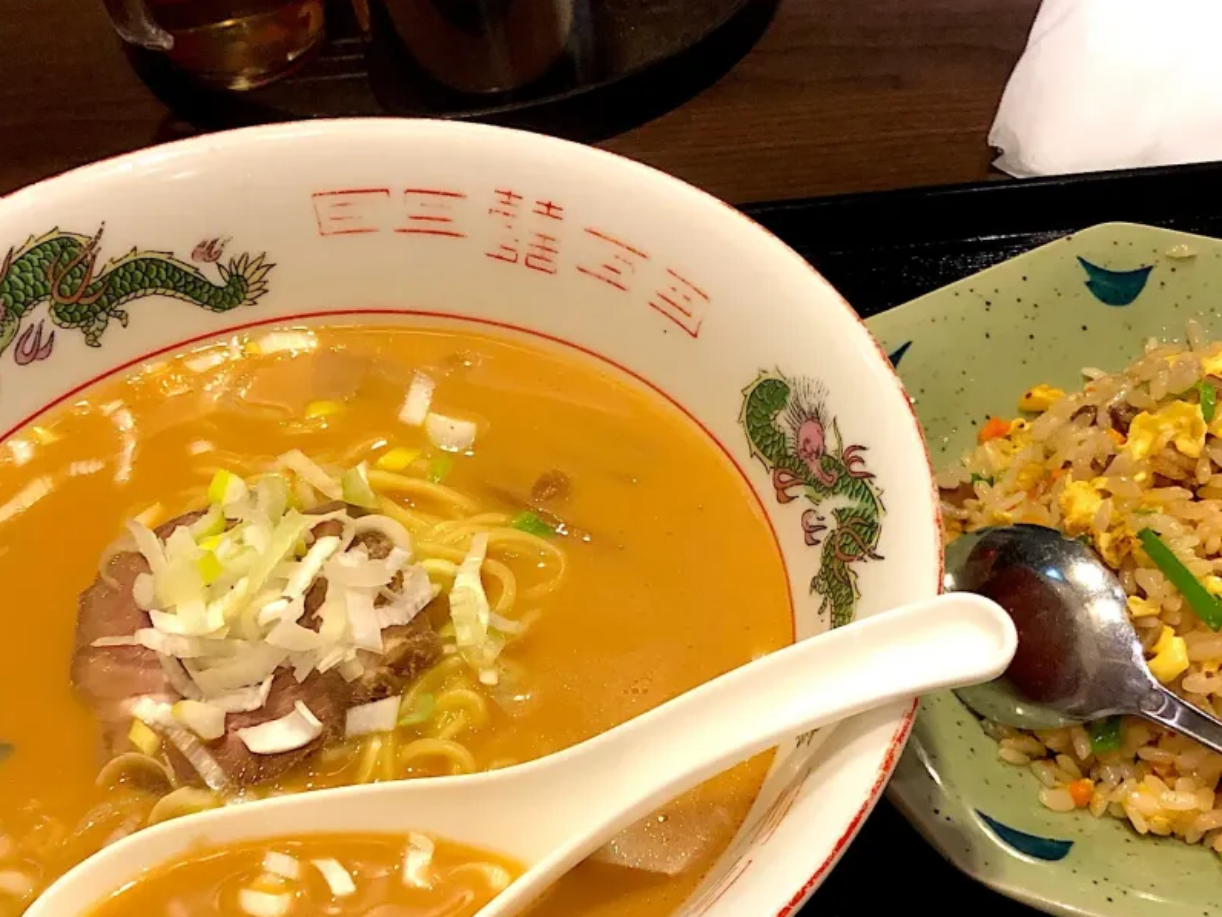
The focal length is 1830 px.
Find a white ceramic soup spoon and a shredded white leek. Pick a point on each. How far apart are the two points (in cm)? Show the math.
White ceramic soup spoon: at (508, 810), depth: about 29.4 cm
Shredded white leek: at (283, 731), depth: about 32.2 cm
Offset in the image plane: about 4.4 cm
Depth offset = 32.2 - 29.4 = 2.8 cm
Total distance = sqrt(offset in the image plane^2 + depth offset^2) = sqrt(4.4^2 + 2.8^2) = 5.2 cm
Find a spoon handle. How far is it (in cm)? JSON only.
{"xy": [779, 705], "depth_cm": 27.3}
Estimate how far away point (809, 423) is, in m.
0.31
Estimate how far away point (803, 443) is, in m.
0.31
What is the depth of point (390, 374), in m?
0.37
